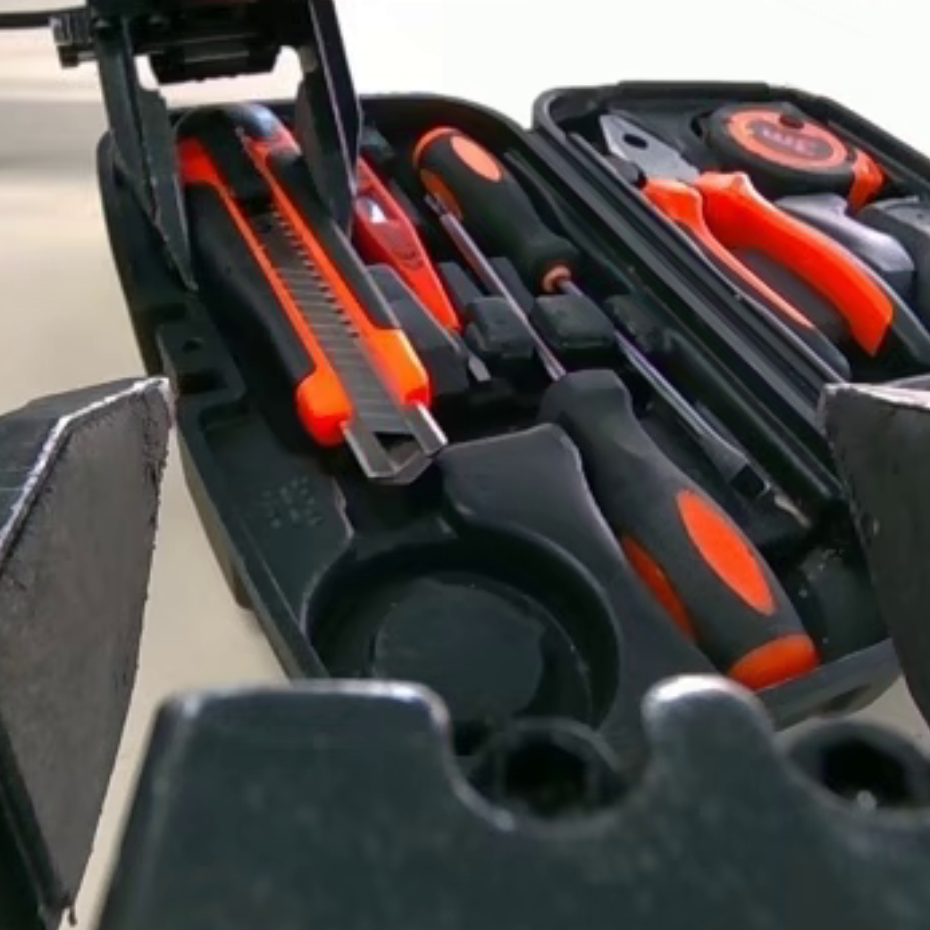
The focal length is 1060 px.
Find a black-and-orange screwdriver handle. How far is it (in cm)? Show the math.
Location: (695, 561)
Edge pixels: (555, 387), (789, 677)
Apparent span = sqrt((789 - 555)**2 + (677 - 387)**2) = 373 px
True span ~ 8.3 cm
Depth = focal length * true span / apparent span = 1060 * 8.3 / 373 = 23.6 cm
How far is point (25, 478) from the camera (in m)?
0.07
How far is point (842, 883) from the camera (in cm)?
4.2
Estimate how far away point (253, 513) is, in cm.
21.9
